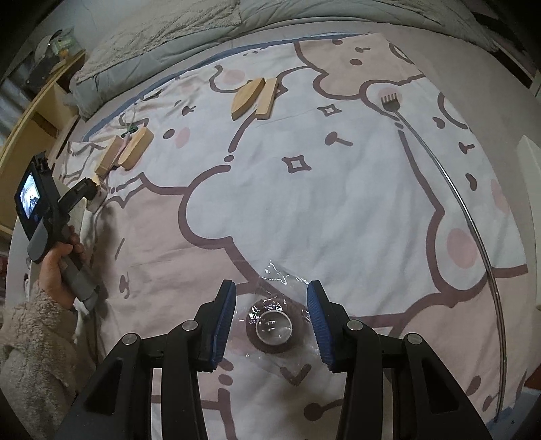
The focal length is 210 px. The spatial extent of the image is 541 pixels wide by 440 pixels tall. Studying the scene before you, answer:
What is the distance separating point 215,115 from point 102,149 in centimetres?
33.5

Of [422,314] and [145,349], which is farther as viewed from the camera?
[422,314]

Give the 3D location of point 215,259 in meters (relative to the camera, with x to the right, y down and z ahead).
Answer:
(-0.058, 0.027, 0.207)

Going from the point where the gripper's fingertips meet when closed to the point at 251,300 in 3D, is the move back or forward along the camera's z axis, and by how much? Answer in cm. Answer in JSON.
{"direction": "forward", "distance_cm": 5.7}

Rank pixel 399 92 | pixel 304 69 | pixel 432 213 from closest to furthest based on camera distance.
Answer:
pixel 432 213, pixel 399 92, pixel 304 69

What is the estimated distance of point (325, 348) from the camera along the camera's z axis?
2.93 inches

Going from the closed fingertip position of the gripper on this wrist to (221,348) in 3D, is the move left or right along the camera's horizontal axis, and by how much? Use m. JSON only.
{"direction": "left", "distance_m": 0.022}

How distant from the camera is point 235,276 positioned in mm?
197

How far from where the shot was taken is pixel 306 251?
7.54 inches

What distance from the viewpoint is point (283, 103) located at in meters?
0.265

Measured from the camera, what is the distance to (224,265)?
0.203 metres

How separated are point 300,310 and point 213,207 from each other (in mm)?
143

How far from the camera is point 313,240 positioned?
193 millimetres

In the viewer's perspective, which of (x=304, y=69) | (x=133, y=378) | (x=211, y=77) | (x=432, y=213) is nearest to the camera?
(x=133, y=378)

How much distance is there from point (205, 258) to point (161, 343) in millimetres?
145

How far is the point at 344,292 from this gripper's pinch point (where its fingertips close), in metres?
0.077

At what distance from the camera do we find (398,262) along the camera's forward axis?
16.7 centimetres

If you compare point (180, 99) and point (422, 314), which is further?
point (180, 99)

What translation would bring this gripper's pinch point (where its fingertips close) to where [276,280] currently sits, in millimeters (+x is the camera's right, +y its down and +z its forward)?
(2, 6, 59)

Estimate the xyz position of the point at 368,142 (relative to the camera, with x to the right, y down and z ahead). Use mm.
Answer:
(115, -109, 214)

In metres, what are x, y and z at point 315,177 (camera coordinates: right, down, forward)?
(0.047, -0.060, 0.215)

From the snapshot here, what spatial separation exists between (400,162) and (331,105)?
127 millimetres

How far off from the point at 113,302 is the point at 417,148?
45.1cm

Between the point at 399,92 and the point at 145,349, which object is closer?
the point at 145,349

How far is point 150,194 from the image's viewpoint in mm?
264

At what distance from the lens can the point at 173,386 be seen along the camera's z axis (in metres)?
0.044

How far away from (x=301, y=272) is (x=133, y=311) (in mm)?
212
